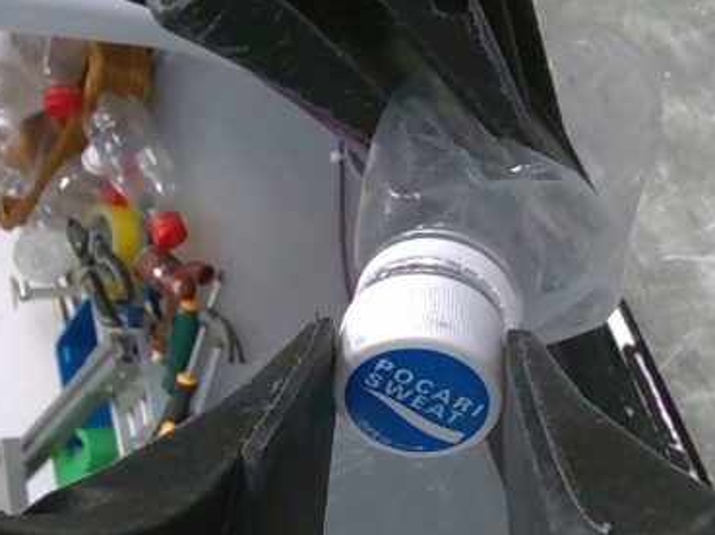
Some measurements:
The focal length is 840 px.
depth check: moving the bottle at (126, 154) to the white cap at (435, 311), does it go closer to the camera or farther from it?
closer
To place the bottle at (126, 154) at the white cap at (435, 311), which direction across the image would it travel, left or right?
right
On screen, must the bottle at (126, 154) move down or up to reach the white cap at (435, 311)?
down
